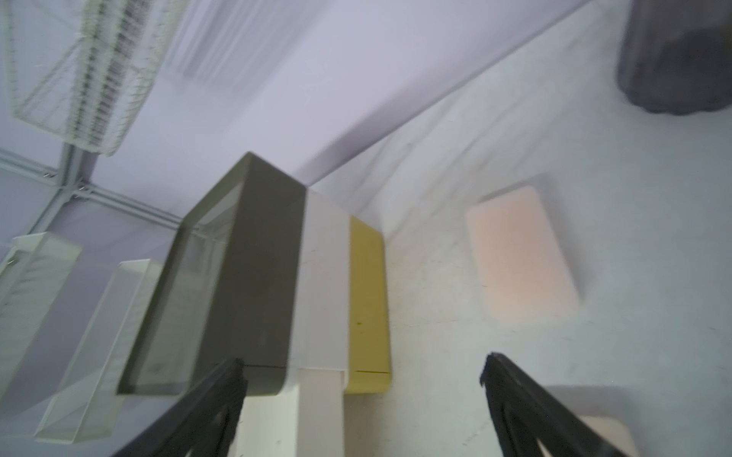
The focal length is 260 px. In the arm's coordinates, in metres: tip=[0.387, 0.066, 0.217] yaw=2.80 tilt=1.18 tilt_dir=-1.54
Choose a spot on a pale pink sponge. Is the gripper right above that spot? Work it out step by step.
Pale pink sponge: pixel (524, 277)
Spot straight below the gripper: (518, 389)
Error right in the picture ≈ 0.036 m
Error up in the picture ≈ 0.079 m
Picture right, in the arm's axes = (cos(yaw), sin(yaw)) = (cos(2.80), sin(2.80)) = (-0.942, 0.335)
Picture up, in the arm's axes = (-sin(yaw), cos(yaw)) = (-0.335, -0.942)
Move = error right * picture right + error up * picture up = 0.036 * (-0.942, 0.335) + 0.079 * (-0.335, -0.942) = (-0.060, -0.062) m
Target = tip + move = (0.387, 0.066) + (-0.060, -0.062) = (0.327, 0.004) m
Distance to move = sqrt((-0.060)^2 + (-0.062)^2) = 0.086 m
Lined up (within 0.02 m)? 0.086 >= 0.02, so no
